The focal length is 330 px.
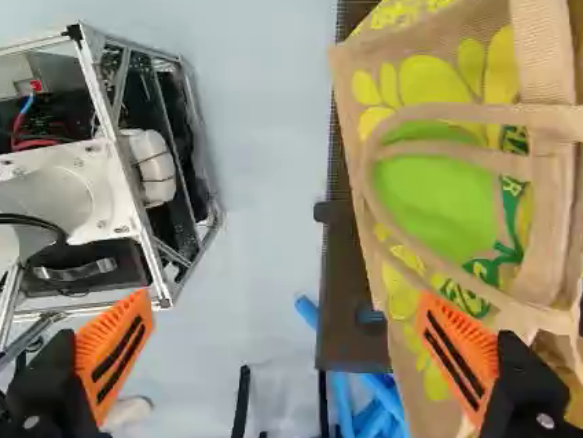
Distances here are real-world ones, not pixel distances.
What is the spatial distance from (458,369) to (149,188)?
0.701m

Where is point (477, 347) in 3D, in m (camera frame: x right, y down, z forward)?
(0.073, 0.051, 0.130)

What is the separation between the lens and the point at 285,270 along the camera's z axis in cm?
132.7

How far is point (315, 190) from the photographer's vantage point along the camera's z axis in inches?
47.52

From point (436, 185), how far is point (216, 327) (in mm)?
1280

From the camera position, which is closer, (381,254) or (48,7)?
(381,254)

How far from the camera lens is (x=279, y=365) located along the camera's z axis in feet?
4.925

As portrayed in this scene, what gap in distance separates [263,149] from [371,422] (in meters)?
1.253

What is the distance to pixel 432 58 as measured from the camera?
0.343m

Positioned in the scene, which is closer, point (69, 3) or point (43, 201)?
point (43, 201)

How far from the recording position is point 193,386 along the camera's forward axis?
1569 mm

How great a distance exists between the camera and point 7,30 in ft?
3.434

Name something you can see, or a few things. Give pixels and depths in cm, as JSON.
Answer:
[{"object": "handle", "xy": [545, 126], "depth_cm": 21.8}]

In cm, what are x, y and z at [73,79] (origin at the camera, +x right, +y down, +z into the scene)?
(-43.0, -27.4, 63.8)

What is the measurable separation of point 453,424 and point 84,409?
0.304 m

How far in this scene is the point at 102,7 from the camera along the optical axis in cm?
101.7

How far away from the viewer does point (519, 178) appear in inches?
10.40

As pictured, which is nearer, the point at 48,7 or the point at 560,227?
the point at 560,227
